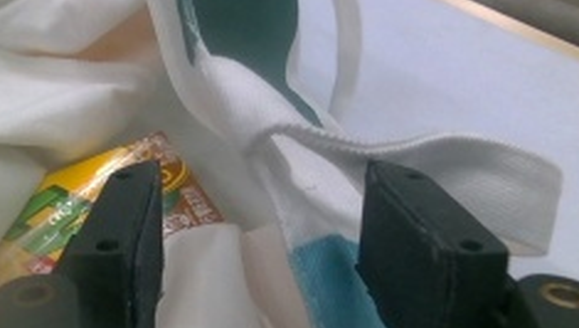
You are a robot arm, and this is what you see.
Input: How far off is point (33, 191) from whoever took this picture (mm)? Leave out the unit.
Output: 216
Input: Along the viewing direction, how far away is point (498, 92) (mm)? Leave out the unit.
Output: 376
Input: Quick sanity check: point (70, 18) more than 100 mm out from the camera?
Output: yes
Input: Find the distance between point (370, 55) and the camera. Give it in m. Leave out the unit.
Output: 0.398
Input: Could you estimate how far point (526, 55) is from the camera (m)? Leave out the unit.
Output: 0.411
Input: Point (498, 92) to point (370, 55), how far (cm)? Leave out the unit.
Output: 8.8
